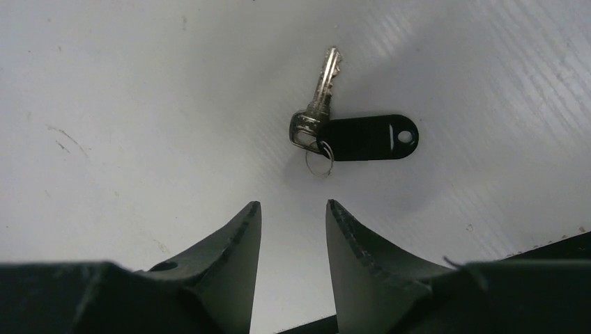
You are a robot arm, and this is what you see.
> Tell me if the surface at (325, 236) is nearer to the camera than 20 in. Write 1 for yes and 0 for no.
1
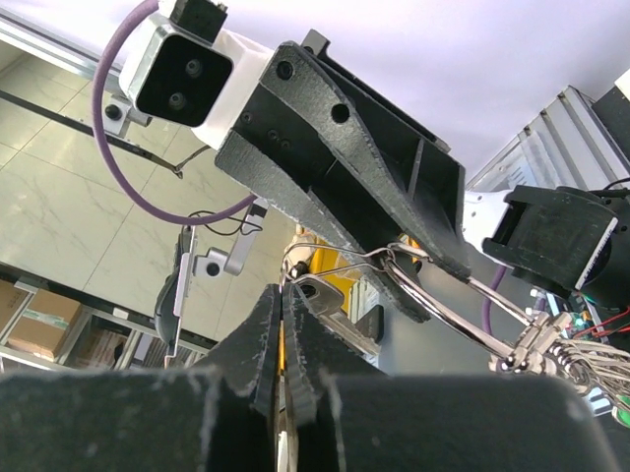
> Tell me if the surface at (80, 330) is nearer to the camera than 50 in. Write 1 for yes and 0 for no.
0
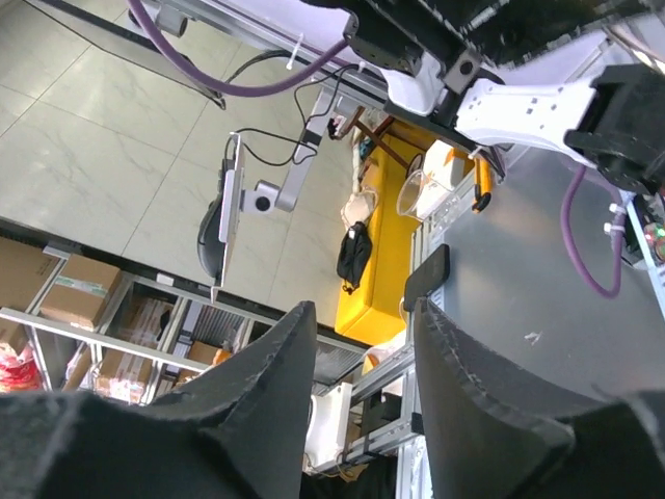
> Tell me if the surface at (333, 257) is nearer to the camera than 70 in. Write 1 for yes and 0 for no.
0
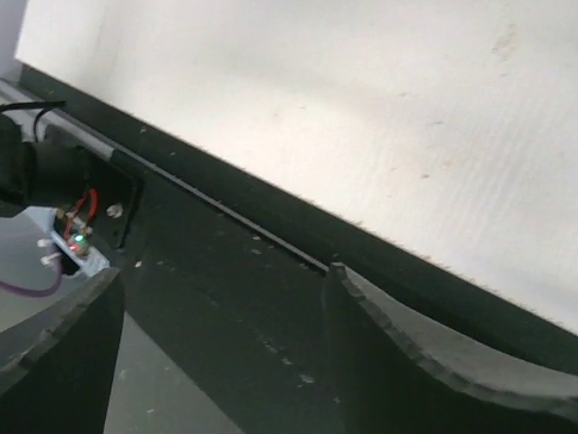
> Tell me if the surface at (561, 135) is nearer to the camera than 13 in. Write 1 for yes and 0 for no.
1
